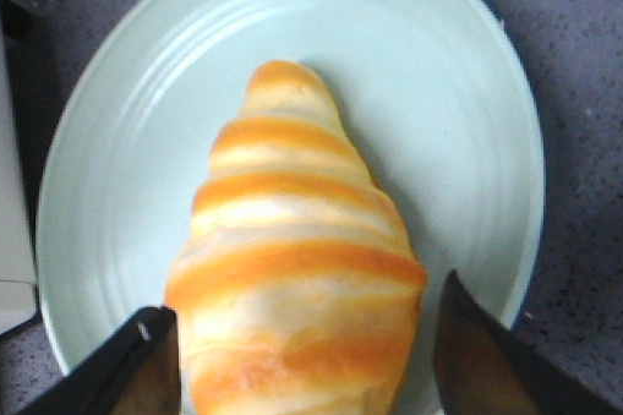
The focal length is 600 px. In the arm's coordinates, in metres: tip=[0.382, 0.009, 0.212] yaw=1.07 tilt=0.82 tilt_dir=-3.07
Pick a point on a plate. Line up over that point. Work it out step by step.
Plate: pixel (419, 61)
Going straight down, the gripper lands at: (401, 351)
Error right in the picture ≈ 0.003 m
Error up in the picture ≈ 0.097 m
Picture right, in the arm's axes = (cos(yaw), sin(yaw)) = (cos(1.07), sin(1.07)) = (0.480, 0.877)
Picture up, in the arm's axes = (-sin(yaw), cos(yaw)) = (-0.877, 0.480)
Move = error right × picture right + error up × picture up = 0.003 × (0.480, 0.877) + 0.097 × (-0.877, 0.480) = (-0.084, 0.049) m
New position = tip + move = (0.382, 0.009) + (-0.084, 0.049) = (0.298, 0.058) m
Length of the move = √((-0.084)² + 0.049²) = 0.097 m
Lined up before the move (within 0.02 m)? 0.097 ≥ 0.02, so no
